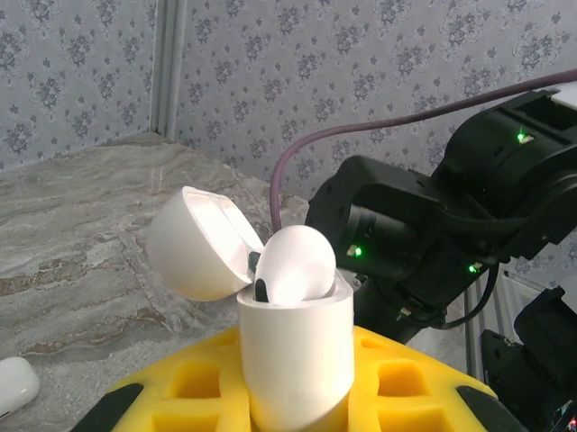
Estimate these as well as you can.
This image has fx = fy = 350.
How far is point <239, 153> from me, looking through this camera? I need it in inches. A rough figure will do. The camera is 32 in from point <239, 153>.
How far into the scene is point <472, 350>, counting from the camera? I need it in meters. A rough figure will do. Maybe 0.47 m.
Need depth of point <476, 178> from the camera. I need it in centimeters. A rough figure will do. Point <476, 178> sits about 18 cm away.
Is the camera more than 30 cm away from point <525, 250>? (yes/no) no
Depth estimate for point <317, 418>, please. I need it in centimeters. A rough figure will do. 6 cm.
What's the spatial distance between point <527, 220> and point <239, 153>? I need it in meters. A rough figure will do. It's about 0.69 m.
